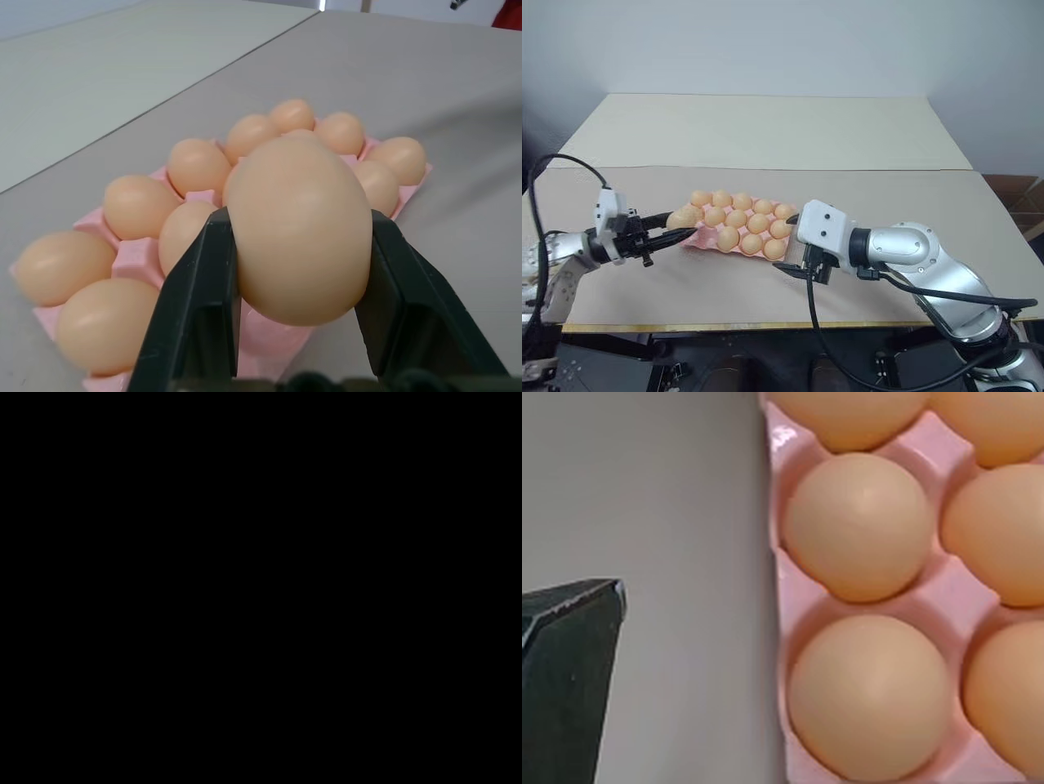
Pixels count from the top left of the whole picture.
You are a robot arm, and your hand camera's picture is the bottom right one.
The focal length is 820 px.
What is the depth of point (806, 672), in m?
0.190
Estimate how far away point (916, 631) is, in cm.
19.9
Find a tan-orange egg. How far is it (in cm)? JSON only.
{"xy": [873, 696], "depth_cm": 18.2}
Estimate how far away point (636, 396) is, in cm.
25.6
